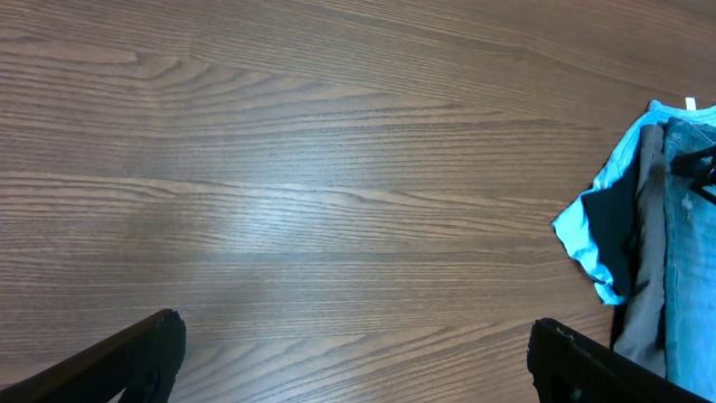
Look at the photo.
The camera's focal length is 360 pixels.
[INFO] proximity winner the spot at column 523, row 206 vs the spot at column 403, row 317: The spot at column 403, row 317
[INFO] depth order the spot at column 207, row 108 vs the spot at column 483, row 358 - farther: The spot at column 483, row 358
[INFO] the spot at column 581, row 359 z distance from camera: 2.9 in
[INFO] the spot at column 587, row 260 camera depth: 20.6 in
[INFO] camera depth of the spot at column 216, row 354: 13.9 in
